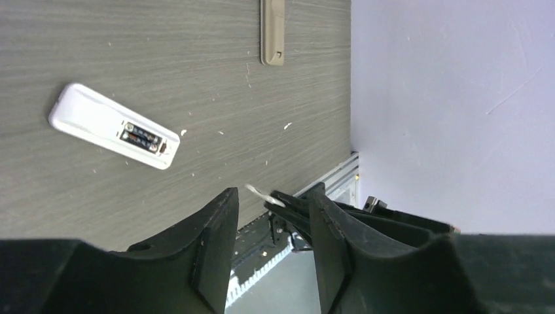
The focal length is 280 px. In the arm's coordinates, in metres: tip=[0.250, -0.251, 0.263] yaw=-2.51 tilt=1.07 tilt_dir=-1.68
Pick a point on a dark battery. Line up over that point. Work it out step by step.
Dark battery: pixel (137, 137)
Spot straight below the gripper: (93, 151)
Gap right in the image ≈ 0.039 m
Gap up in the image ≈ 0.013 m
Image right, in the arm's axes = (cos(yaw), sin(yaw)) = (cos(-2.51), sin(-2.51)) = (-0.807, -0.590)
Image up, in the arm's axes = (-sin(yaw), cos(yaw)) = (0.590, -0.807)
Move = gap right * image right + gap up * image up = 0.039 * (-0.807, -0.590) + 0.013 * (0.590, -0.807) = (-0.024, -0.034) m
New position = tip + move = (0.250, -0.251) + (-0.024, -0.034) = (0.226, -0.285) m
Length of the move = sqrt((-0.024)^2 + (-0.034)^2) = 0.042 m
Lined up to begin with (within 0.02 m)? 0.042 >= 0.02, so no
